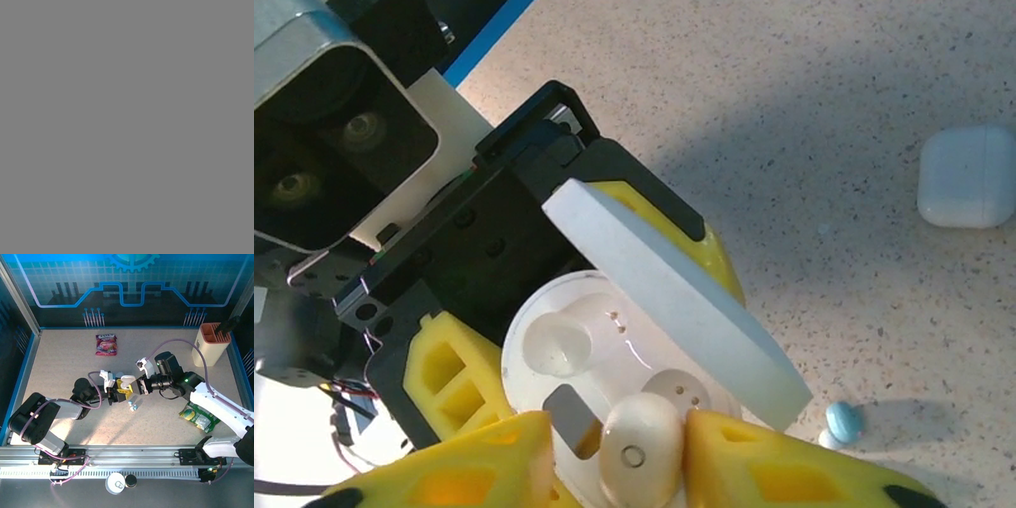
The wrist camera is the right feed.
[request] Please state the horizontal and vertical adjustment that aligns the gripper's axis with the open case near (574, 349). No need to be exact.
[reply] 1 cm to the left and 0 cm up
